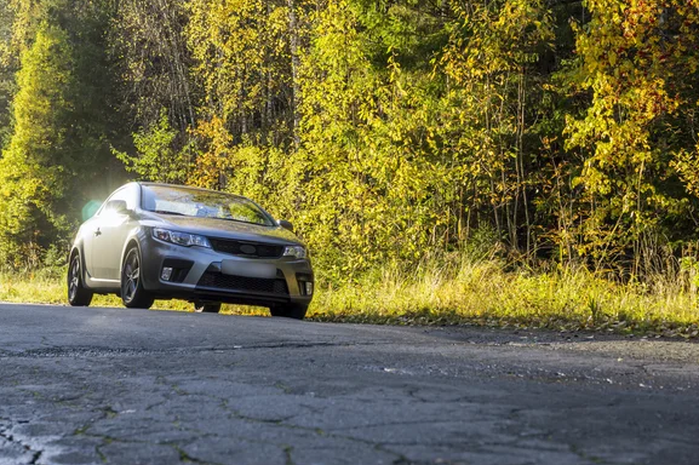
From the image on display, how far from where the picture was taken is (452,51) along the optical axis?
15.9 metres

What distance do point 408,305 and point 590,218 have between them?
4.85 metres

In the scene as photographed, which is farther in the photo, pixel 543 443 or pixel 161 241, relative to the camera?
pixel 161 241

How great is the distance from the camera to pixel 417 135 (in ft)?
53.9

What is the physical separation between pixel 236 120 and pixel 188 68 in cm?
236

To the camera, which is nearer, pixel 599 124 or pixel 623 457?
pixel 623 457

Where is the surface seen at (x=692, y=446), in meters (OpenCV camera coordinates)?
(1.19, 0.74, 3.41)

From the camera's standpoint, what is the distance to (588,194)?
53.2 feet

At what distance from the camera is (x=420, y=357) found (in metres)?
6.33

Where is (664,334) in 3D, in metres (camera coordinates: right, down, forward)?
(2.98, 0.97, 9.33)

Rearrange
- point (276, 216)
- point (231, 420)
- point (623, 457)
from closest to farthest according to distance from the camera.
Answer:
point (623, 457) < point (231, 420) < point (276, 216)

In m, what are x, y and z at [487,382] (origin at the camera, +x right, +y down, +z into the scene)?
(0.71, 0.77, 5.05)

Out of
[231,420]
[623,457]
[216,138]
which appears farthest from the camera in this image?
[216,138]

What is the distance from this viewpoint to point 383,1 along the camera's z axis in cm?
1835

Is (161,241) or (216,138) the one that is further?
(216,138)

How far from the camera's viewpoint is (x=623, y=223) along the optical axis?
16737mm

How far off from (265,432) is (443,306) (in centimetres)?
842

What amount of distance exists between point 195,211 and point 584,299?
4.74 meters

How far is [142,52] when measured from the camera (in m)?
32.1

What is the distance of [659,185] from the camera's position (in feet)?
53.2

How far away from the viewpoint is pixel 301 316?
11.5 metres

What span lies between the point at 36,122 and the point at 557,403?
39.5 m

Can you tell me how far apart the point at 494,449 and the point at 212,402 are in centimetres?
148
